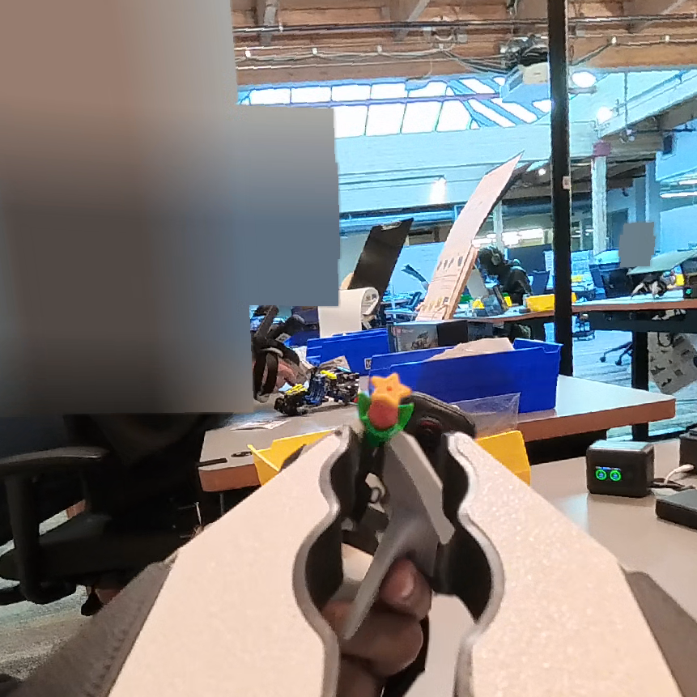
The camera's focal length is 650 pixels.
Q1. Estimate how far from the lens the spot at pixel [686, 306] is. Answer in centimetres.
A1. 251.0 centimetres.

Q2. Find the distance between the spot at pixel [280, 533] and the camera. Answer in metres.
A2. It's roughly 0.097 metres from the lens.

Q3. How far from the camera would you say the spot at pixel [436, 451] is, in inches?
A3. About 12.3 inches.

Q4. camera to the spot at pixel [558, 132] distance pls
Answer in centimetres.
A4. It's roughly 183.2 centimetres from the lens.

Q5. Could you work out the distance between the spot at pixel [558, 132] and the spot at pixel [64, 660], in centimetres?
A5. Estimated: 193.6 centimetres.

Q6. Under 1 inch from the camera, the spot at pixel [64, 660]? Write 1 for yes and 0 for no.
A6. 0

